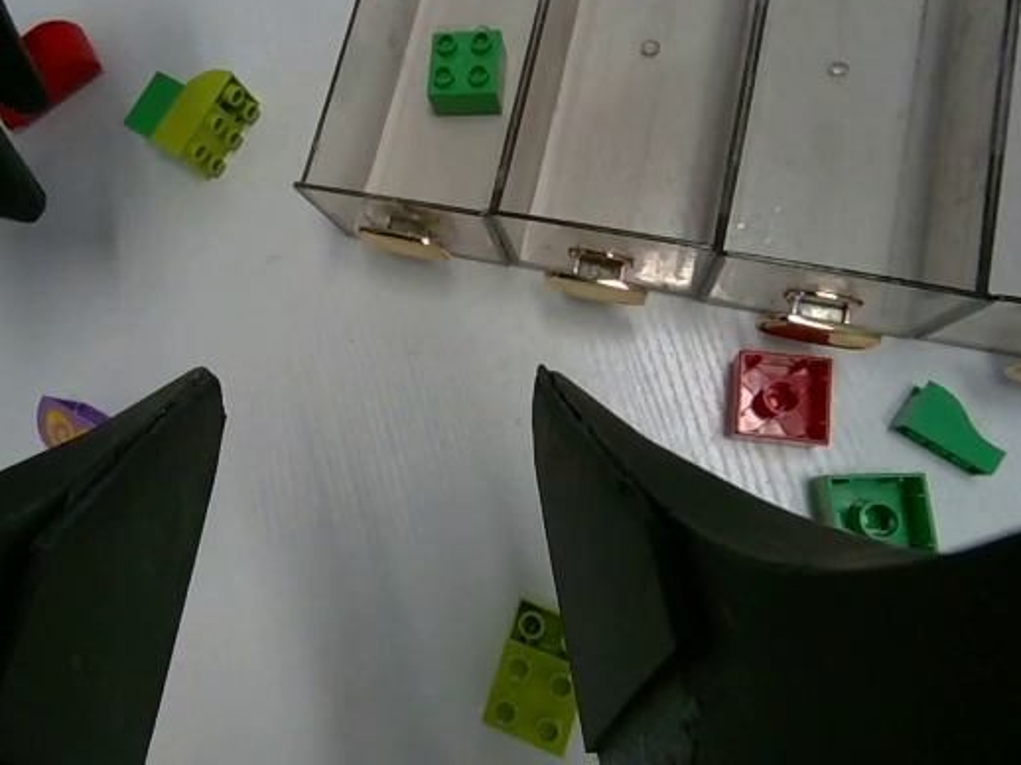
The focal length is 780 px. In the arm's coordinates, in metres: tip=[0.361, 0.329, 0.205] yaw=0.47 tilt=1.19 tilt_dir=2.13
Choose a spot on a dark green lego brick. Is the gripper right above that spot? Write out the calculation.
Dark green lego brick: pixel (884, 507)
Going straight down, the gripper lands at: (491, 468)
Error right in the picture ≈ 0.140 m
Error up in the picture ≈ -0.017 m
Picture right, in the arm's axes = (cos(yaw), sin(yaw)) = (cos(0.47), sin(0.47)) = (0.892, 0.453)
Picture up, in the arm's axes = (-sin(yaw), cos(yaw)) = (-0.453, 0.892)
Move = error right · picture right + error up · picture up = 0.140 · (0.892, 0.453) + (-0.017) · (-0.453, 0.892) = (0.133, 0.048) m
Target = tip + move = (0.361, 0.329) + (0.133, 0.048) = (0.494, 0.377) m
Distance to move = √(0.133² + 0.048²) = 0.141 m
Lined up (within 0.02 m)? 0.141 ≥ 0.02, so no
